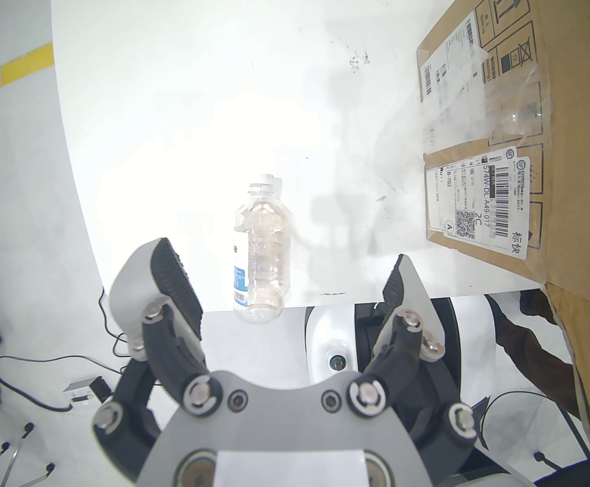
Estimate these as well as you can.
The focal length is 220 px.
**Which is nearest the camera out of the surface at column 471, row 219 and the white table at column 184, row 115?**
Pretty sure it's the surface at column 471, row 219.

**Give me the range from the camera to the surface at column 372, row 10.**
24.1 cm, roughly.

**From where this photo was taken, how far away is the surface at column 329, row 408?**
Approximately 5.7 cm.

